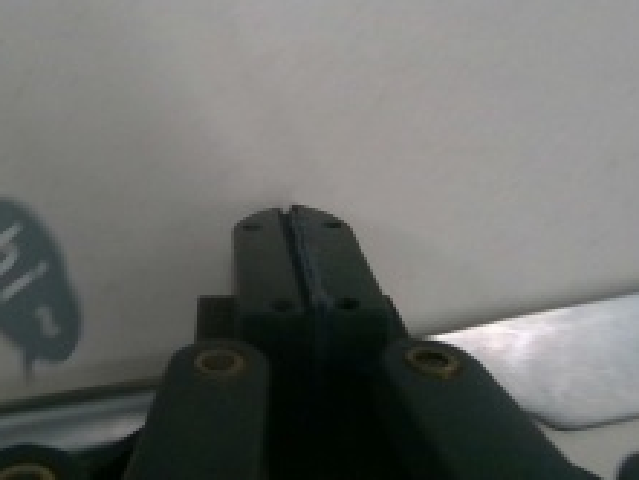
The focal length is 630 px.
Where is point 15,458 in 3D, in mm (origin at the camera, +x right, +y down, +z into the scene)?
(-29, 21, 57)

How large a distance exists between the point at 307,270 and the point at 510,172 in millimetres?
50

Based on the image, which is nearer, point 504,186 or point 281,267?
point 281,267

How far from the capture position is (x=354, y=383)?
0.08m

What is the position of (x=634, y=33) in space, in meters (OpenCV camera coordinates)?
(0.054, -0.036, 0.116)

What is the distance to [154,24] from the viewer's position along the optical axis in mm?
111

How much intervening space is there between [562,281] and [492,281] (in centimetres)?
1.2

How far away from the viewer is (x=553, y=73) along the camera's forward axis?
0.12 meters

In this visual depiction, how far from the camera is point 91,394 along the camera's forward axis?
0.10 metres

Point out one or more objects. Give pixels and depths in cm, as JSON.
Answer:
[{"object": "knife", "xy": [628, 348], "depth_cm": 11.8}]

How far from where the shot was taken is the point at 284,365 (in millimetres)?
78

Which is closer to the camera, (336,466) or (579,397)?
(336,466)

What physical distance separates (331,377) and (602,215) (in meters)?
0.06

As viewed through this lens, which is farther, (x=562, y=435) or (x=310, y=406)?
(x=562, y=435)

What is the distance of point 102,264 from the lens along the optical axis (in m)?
0.11

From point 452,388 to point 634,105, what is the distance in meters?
0.07

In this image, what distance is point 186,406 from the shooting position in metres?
0.06

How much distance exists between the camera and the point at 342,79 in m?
0.11
